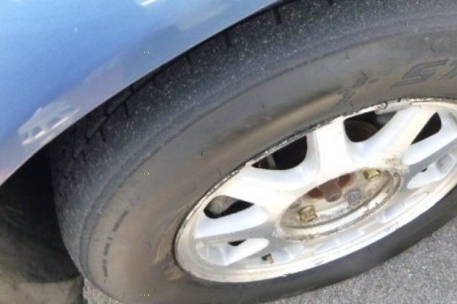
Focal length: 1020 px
The estimated length of the wheel center cap is 18 centimetres.
From where the picture was taken, the wheel spoke seen at [268, 187] is about 125 centimetres away.
As for the wheel center cap and the black tire, the farther away is the wheel center cap.
The estimated distance from the wheel center cap seen at [338, 203] to the wheel spoke seen at [268, 187] is 18 centimetres.
A gripper closing on the wheel spoke seen at [268, 187] needs an opening of about 6 centimetres.
